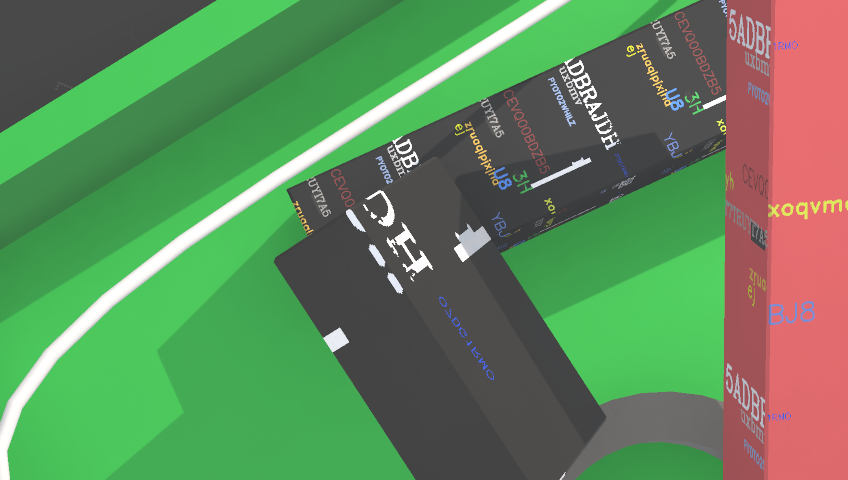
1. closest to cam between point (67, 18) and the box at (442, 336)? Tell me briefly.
Closer: the box at (442, 336)
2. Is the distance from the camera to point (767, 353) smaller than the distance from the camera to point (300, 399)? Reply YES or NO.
YES
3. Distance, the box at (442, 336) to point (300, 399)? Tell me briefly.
About 4.7 inches, straight-line.
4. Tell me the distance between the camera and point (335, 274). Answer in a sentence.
I'd say 20.2 inches.
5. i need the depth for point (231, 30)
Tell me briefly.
Close to 22.1 inches.
